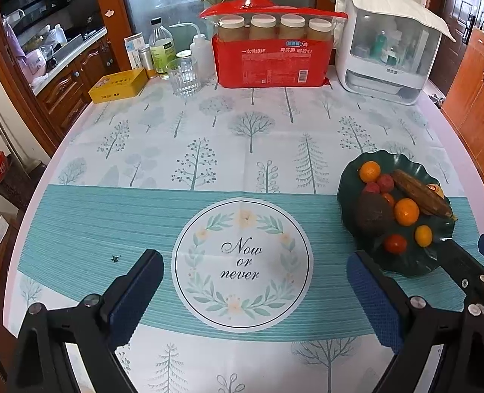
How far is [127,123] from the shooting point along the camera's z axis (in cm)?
51.6

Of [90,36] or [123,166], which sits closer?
[123,166]

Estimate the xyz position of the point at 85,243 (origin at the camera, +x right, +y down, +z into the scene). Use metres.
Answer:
(-0.285, 0.087, 0.345)

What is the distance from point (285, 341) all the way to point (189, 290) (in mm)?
148

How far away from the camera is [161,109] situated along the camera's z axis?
52.9cm

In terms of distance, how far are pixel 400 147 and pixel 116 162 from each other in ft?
2.054

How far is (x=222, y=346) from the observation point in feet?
0.843

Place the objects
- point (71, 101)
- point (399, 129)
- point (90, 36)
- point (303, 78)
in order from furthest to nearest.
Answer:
point (90, 36) → point (71, 101) → point (303, 78) → point (399, 129)

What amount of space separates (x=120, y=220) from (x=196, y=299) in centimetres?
19.5

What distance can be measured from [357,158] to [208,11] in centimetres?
44.5

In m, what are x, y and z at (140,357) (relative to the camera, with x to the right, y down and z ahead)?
(-0.146, 0.229, 0.246)

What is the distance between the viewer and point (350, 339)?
0.804 ft

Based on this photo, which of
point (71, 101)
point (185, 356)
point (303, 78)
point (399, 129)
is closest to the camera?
point (185, 356)

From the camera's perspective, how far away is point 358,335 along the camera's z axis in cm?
24.6

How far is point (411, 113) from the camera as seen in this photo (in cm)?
48.3

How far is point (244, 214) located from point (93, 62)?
1.856m

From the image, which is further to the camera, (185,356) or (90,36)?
(90,36)

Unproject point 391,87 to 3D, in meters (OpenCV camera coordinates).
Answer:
(0.406, -0.296, 0.480)

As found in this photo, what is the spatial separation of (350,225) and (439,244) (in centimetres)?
17.9

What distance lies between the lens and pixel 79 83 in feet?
4.033

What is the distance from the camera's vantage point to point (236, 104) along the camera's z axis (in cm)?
51.7

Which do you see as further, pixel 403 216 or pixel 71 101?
pixel 71 101

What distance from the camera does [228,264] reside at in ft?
1.047
